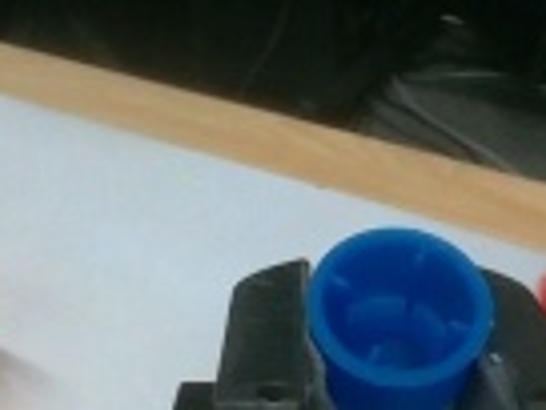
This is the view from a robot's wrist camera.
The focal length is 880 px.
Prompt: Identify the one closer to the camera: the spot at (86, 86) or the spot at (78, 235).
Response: The spot at (78, 235)

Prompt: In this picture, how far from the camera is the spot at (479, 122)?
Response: 1875 mm

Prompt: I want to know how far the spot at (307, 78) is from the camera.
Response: 1716 mm

